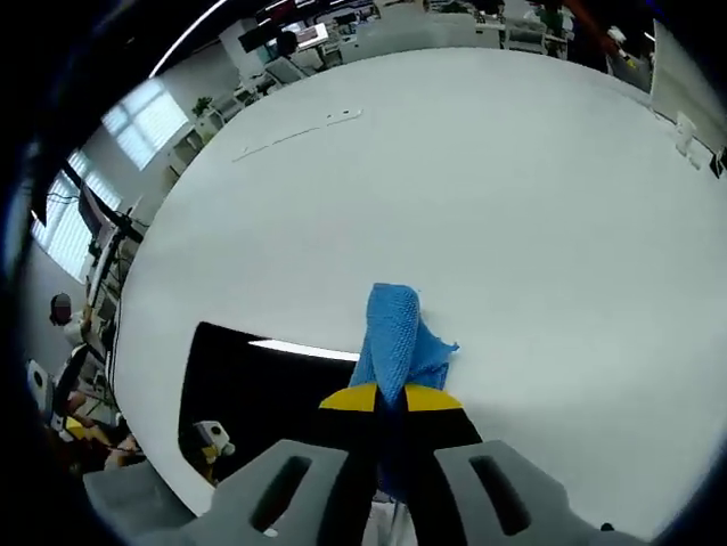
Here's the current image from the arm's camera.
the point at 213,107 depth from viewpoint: 2.199 meters
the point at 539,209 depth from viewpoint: 0.143 meters
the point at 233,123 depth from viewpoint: 0.602 meters
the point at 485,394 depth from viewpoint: 0.104 meters
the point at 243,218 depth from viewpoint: 0.254 meters
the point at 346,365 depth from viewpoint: 0.131 meters
